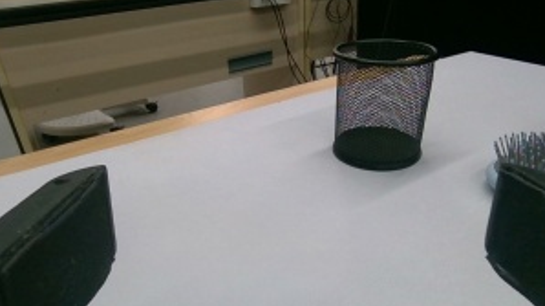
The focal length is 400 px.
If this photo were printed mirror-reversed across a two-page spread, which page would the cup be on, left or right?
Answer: Left
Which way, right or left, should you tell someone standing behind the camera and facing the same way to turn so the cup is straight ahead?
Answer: Right
